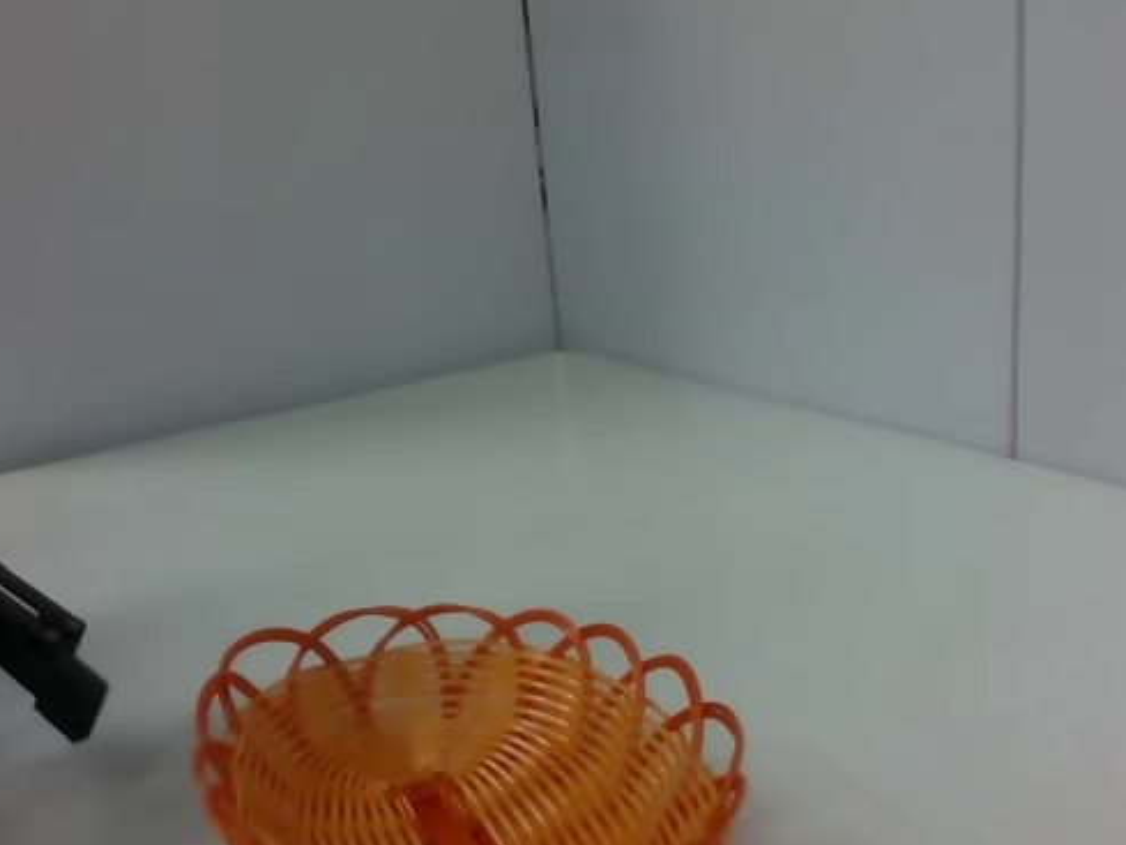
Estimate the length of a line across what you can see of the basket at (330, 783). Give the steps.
Real span ≈ 12.0 cm
Edge pixels: (202, 789), (728, 826)
Span in the image = √((728 - 202)² + (826 - 789)²) = 527 px
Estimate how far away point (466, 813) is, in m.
0.366
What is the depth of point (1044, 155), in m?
0.554
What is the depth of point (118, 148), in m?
0.771
